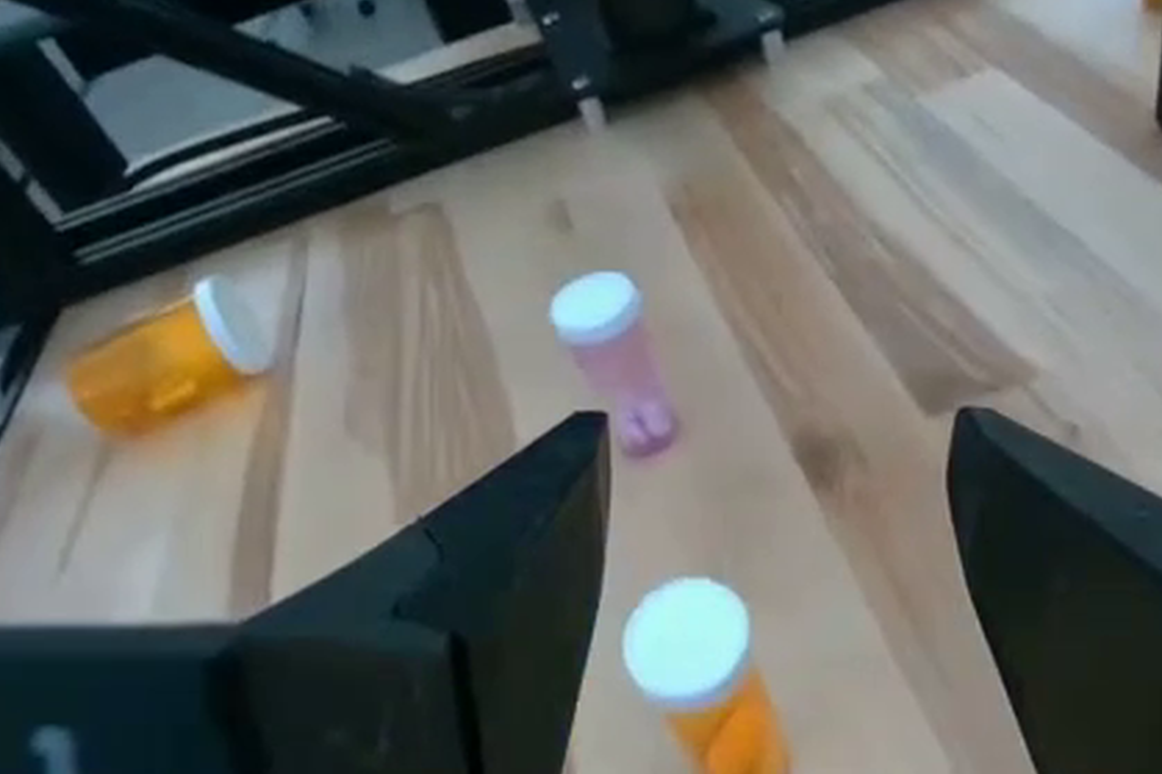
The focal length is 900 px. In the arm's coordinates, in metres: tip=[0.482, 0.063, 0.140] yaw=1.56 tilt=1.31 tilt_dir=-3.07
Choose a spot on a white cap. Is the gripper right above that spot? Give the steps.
White cap: at (683, 647)
Where the gripper would land: below the image
Error right in the image ≈ -0.037 m
Error up in the image ≈ 0.027 m
Image right, in the arm's axes = (cos(yaw), sin(yaw)) = (cos(1.56), sin(1.56)) = (0.011, 1.000)
Image up, in the arm's axes = (-sin(yaw), cos(yaw)) = (-1.000, 0.011)
Move = error right × image right + error up × image up = -0.037 × (0.011, 1.000) + 0.027 × (-1.000, 0.011) = (-0.027, -0.037) m
New position = tip + move = (0.482, 0.063) + (-0.027, -0.037) = (0.455, 0.026) m
Distance to move = √((-0.027)² + (-0.037)²) = 0.046 m
Lined up (within 0.02 m)? 0.046 ≥ 0.02, so no
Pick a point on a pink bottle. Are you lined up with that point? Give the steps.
Pink bottle: at (597, 303)
Where the gripper would land: below the image
Error right in the image ≈ -0.064 m
Error up in the image ≈ 0.139 m
Image right, in the arm's axes = (cos(yaw), sin(yaw)) = (cos(1.56), sin(1.56)) = (0.011, 1.000)
Image up, in the arm's axes = (-sin(yaw), cos(yaw)) = (-1.000, 0.011)
Move = error right × image right + error up × image up = -0.064 × (0.011, 1.000) + 0.139 × (-1.000, 0.011) = (-0.140, -0.062) m
New position = tip + move = (0.482, 0.063) + (-0.140, -0.062) = (0.342, 0.001) m
Distance to move = √((-0.140)² + (-0.062)²) = 0.153 m
Lined up (within 0.02 m)? 0.153 ≥ 0.02, so no
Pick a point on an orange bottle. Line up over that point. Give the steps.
Orange bottle: at (184, 350)
Where the gripper would land: below the image
Error right in the image ≈ -0.260 m
Error up in the image ≈ 0.207 m
Image right, in the arm's axes = (cos(yaw), sin(yaw)) = (cos(1.56), sin(1.56)) = (0.011, 1.000)
Image up, in the arm's axes = (-sin(yaw), cos(yaw)) = (-1.000, 0.011)
Move = error right × image right + error up × image up = -0.260 × (0.011, 1.000) + 0.207 × (-1.000, 0.011) = (-0.210, -0.258) m
New position = tip + move = (0.482, 0.063) + (-0.210, -0.258) = (0.272, -0.195) m
Distance to move = √((-0.210)² + (-0.258)²) = 0.333 m
Lined up before the move (within 0.02 m)? 0.333 ≥ 0.02, so no
